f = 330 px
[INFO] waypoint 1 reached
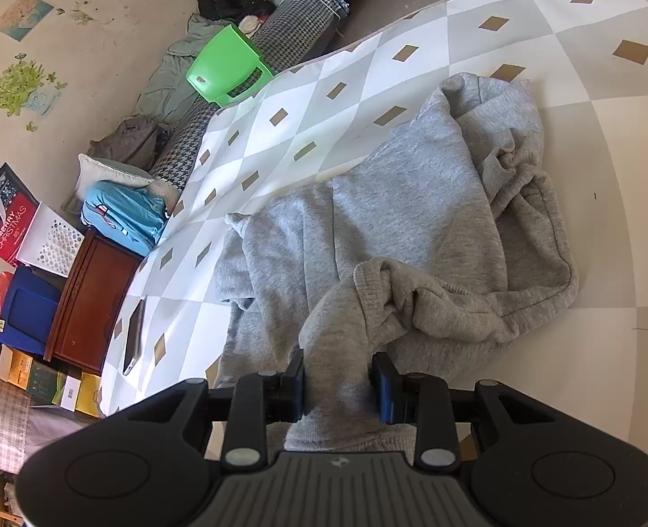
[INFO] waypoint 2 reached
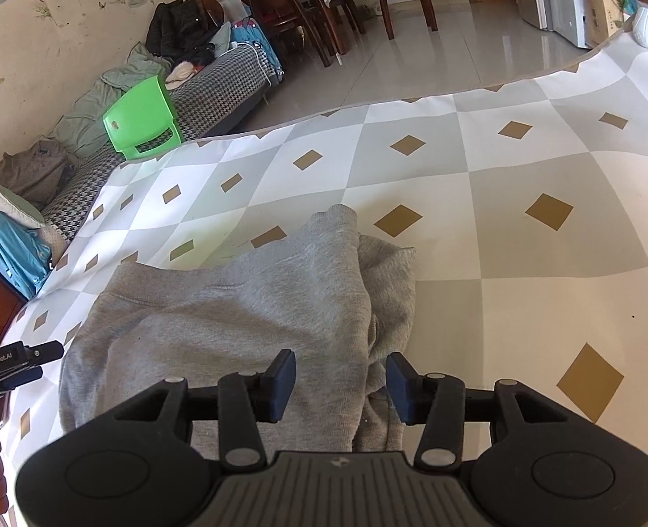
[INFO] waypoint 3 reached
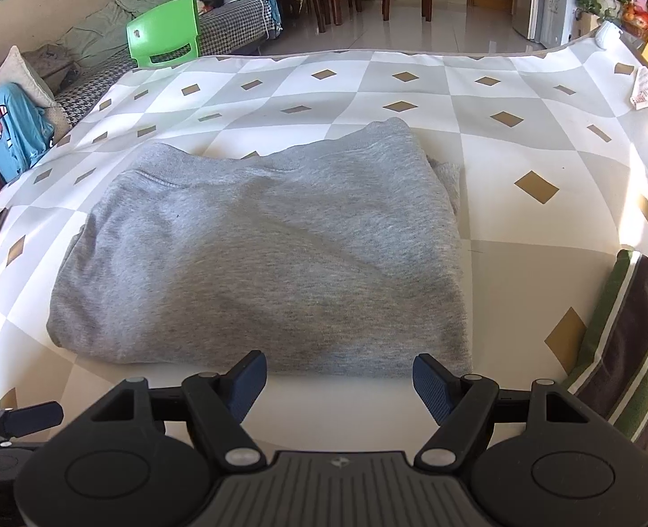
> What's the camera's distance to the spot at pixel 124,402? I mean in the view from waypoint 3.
74 millimetres
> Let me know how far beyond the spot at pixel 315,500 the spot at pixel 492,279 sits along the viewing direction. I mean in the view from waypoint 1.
134 millimetres
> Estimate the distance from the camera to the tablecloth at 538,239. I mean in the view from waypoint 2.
269 millimetres
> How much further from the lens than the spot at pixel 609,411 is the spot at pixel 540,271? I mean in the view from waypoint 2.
98 millimetres
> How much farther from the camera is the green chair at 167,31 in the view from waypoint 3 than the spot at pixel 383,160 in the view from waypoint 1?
491 millimetres
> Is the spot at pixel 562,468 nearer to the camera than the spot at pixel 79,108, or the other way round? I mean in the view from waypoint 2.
the spot at pixel 562,468
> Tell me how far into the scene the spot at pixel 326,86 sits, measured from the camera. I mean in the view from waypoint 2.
1636 millimetres
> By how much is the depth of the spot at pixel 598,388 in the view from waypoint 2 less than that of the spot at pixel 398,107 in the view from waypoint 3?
309 millimetres
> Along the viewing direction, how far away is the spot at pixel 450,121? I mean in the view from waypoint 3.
410 millimetres
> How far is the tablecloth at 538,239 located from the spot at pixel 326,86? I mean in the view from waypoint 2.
1669 millimetres
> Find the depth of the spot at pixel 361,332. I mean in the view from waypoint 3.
191 millimetres
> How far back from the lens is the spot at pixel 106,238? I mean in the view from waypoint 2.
684 millimetres
